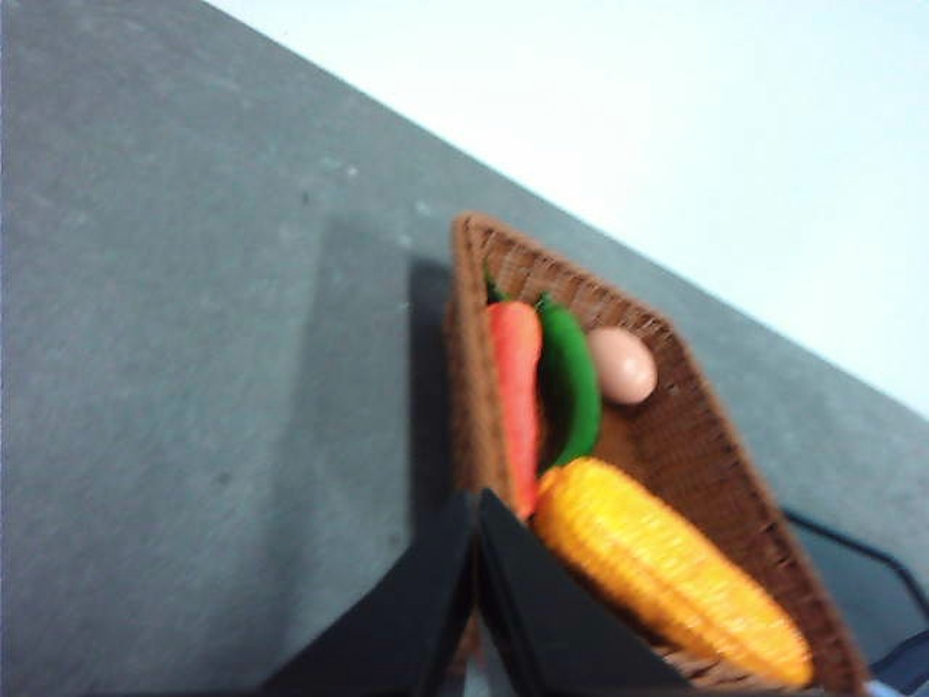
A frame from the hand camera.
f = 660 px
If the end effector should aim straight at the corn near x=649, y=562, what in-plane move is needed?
I'd say 73 mm to the right and 112 mm down.
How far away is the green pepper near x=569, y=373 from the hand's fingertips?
269 mm in a straight line.
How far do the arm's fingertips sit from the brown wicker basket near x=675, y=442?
The fingertips are 326 mm from the brown wicker basket near x=675, y=442.
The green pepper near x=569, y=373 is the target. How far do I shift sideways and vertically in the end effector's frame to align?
The sideways and vertical offset from the gripper's axis to the green pepper near x=569, y=373 is 54 mm to the right and 78 mm down.
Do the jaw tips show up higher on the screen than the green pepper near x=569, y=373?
No.
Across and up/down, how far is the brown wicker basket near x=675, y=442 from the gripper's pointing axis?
The sideways and vertical offset from the gripper's axis to the brown wicker basket near x=675, y=442 is 127 mm to the right and 132 mm down.
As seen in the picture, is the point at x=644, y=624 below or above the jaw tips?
The point at x=644, y=624 appears below the jaw tips in the picture.
